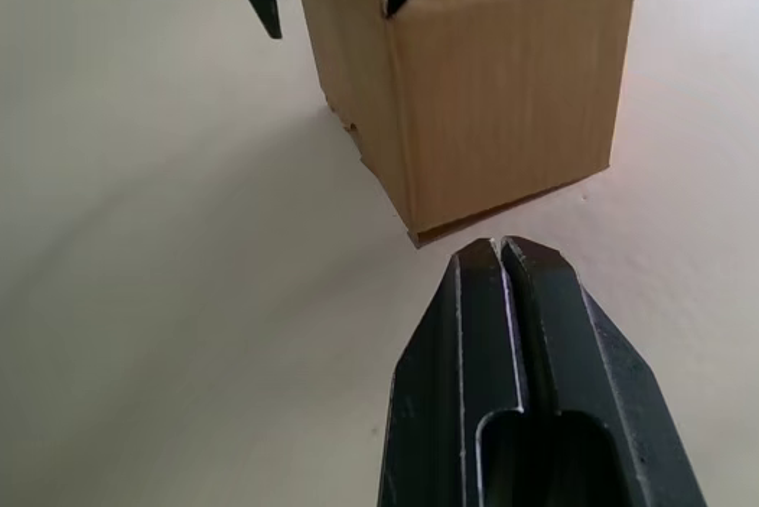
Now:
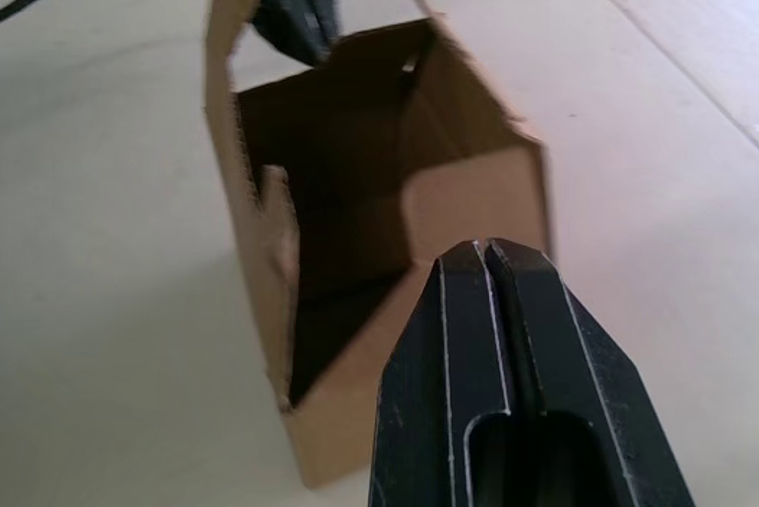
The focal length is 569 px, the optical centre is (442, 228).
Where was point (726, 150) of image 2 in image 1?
out of view
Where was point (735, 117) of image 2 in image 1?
out of view
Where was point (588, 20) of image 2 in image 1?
out of view
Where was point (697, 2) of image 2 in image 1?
out of view
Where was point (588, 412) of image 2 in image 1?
on the gripper
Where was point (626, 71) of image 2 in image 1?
out of view
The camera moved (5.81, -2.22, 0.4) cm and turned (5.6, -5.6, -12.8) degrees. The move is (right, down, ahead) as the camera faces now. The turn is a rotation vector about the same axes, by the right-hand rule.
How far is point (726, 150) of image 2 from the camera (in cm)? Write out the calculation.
In image 1: out of view, so can't triangulate
Depth by eye ≈ 24.9 cm
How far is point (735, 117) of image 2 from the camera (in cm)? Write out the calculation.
In image 1: out of view, so can't triangulate
Depth by eye ≈ 26.1 cm
